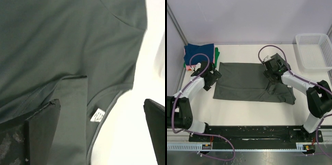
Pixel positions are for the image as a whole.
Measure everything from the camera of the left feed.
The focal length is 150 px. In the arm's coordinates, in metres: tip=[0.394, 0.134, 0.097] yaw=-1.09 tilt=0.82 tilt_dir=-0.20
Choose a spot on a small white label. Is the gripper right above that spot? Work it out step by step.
Small white label: pixel (97, 115)
Going straight down, the gripper lands at: (67, 82)
Error right in the picture ~ 0.052 m
Error up in the picture ~ -0.070 m
Picture right, in the arm's axes = (cos(yaw), sin(yaw)) = (cos(-1.09), sin(-1.09)) = (0.462, -0.887)
Picture up, in the arm's axes = (-sin(yaw), cos(yaw)) = (0.887, 0.462)
Move = error right * picture right + error up * picture up = 0.052 * (0.462, -0.887) + (-0.070) * (0.887, 0.462) = (-0.038, -0.078) m
Target = tip + move = (0.394, 0.134) + (-0.038, -0.078) = (0.356, 0.056) m
Distance to move = sqrt((-0.038)**2 + (-0.078)**2) = 0.087 m
Lined up (within 0.02 m)? 0.087 >= 0.02, so no
